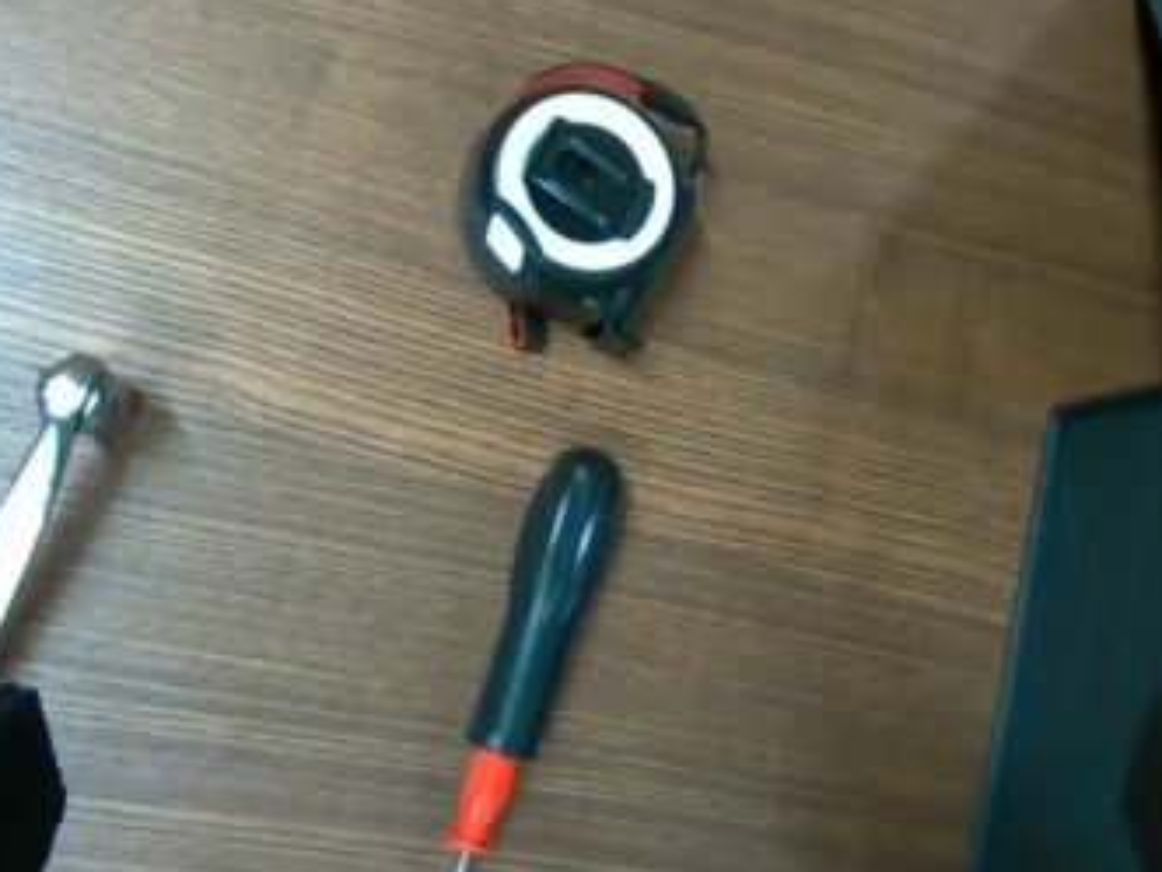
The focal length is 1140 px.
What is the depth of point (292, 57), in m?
0.302
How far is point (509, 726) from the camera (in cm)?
27.0
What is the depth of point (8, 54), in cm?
28.5
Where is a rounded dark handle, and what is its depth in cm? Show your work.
Pixel: (572, 523)
Edge pixels: (488, 746), (597, 454)
Size in pixels = √((597 - 488)² + (746 - 454)²) = 312 px
Real size ≈ 7.4 cm
Depth = focal length · real size / size in pixels = 1140 · 7.4 / 312 = 27.0 cm
